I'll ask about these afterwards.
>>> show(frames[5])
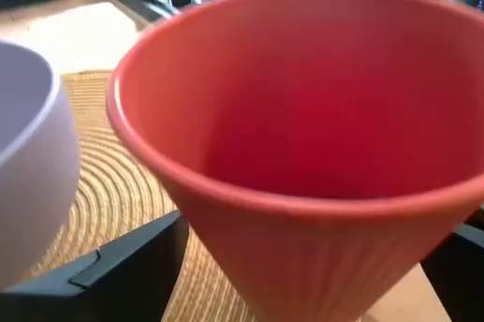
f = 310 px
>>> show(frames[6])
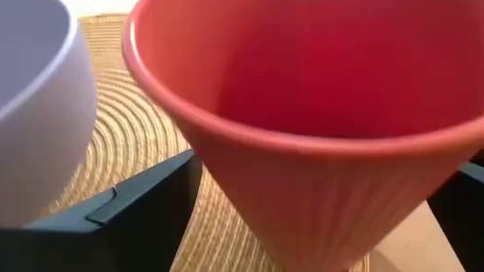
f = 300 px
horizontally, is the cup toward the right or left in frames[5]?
Left.
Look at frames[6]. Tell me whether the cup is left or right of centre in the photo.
Left.
